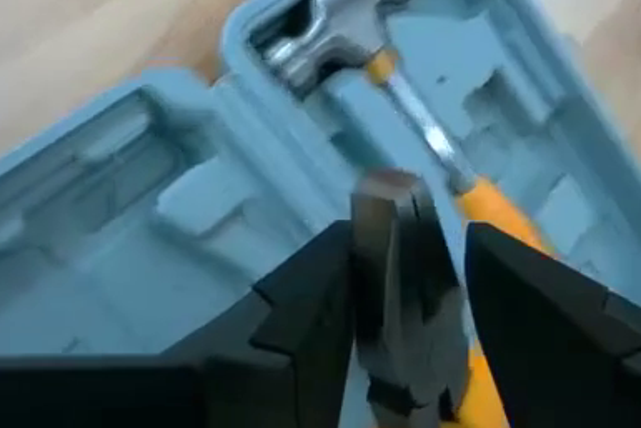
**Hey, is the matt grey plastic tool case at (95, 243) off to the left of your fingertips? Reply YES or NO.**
YES

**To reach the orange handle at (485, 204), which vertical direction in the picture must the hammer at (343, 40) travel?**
Down

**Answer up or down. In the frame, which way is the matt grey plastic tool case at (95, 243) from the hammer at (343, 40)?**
Down

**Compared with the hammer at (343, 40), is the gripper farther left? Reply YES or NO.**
NO

